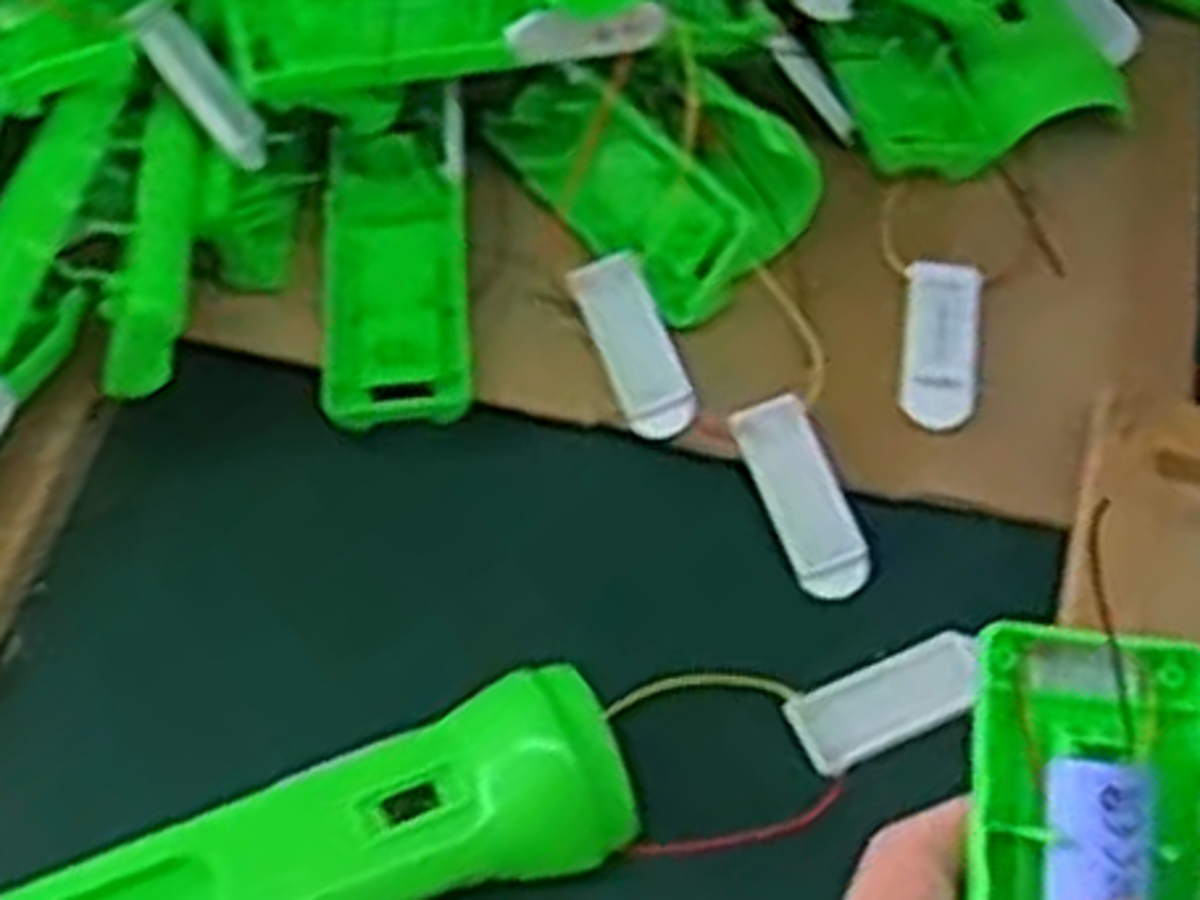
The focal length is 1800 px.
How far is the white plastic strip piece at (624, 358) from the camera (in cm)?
53.5
